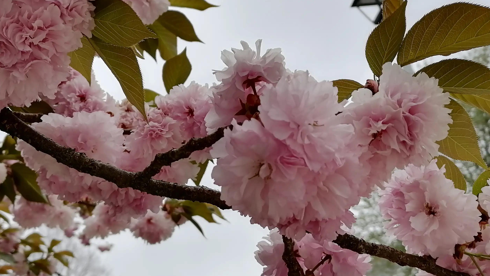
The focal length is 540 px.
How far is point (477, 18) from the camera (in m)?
0.264
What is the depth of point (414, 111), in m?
0.247
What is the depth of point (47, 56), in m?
0.257
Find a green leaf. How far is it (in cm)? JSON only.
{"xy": [458, 31], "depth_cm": 26.7}
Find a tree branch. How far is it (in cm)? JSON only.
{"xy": [99, 166], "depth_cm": 32.4}
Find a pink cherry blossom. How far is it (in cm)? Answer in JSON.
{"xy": [429, 210], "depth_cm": 30.8}
